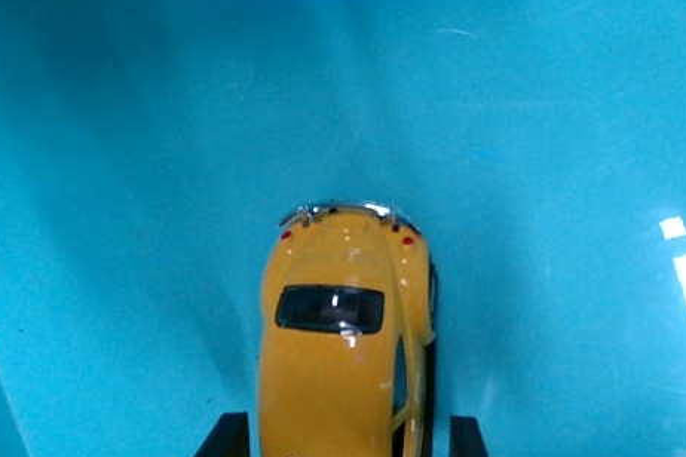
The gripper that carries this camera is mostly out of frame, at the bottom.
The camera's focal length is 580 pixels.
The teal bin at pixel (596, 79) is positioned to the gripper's right.
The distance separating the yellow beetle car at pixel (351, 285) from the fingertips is 6 cm.
